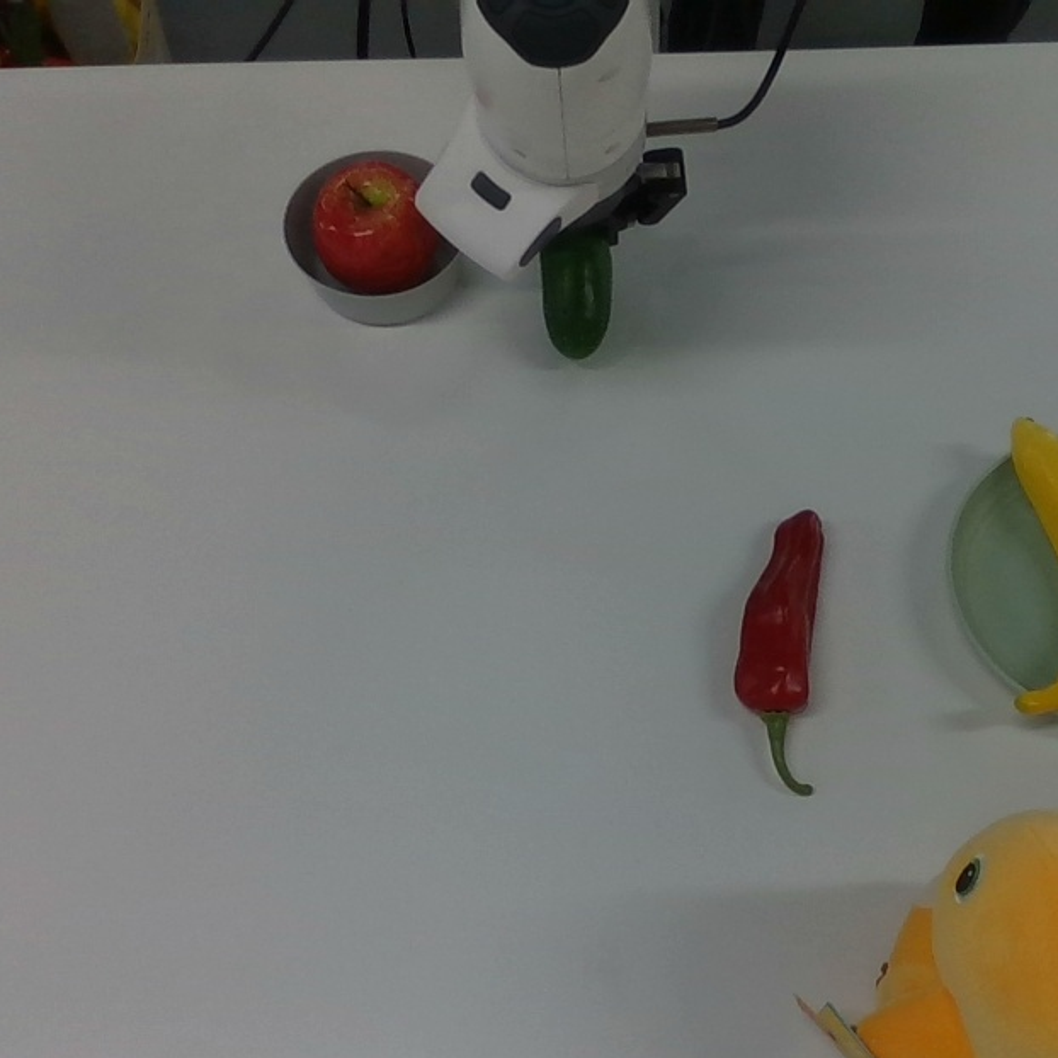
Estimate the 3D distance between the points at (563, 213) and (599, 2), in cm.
15.5
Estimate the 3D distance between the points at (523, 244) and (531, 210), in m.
0.017
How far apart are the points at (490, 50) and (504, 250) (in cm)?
14.1
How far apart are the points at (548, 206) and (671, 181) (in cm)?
14.5
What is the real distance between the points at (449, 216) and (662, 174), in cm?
16.5
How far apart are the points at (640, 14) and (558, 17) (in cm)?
3.7
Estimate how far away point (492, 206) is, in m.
0.773
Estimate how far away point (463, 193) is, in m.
0.774
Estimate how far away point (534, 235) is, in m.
0.775
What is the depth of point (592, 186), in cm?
77.1
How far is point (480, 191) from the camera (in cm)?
77.3
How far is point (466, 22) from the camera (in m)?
0.658
